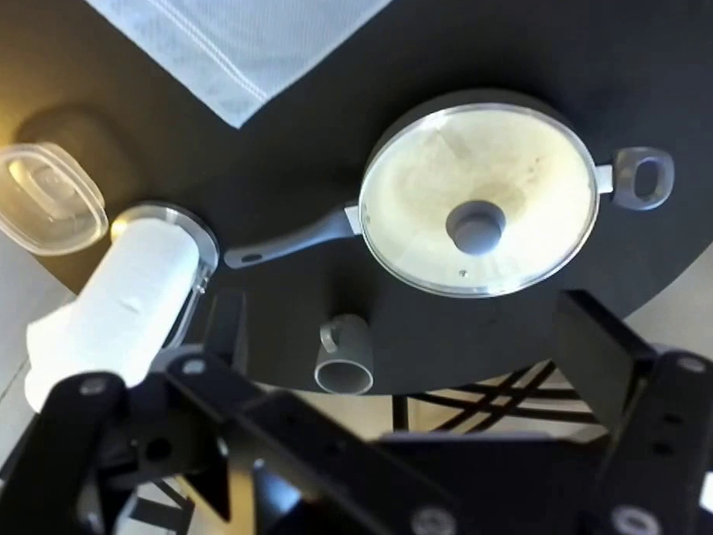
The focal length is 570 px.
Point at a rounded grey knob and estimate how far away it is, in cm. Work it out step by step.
Position in the image: (475, 220)
Edges: (448, 218), (501, 235)
Apparent span = sqrt((501 - 448)^2 + (235 - 218)^2) = 56 px
Real span ≈ 5.9 cm
Distance from the camera = focal length * real span / apparent span = 570 * 5.9 / 56 = 60.1 cm
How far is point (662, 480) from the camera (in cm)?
7.7
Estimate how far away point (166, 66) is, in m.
0.676
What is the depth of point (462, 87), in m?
0.644
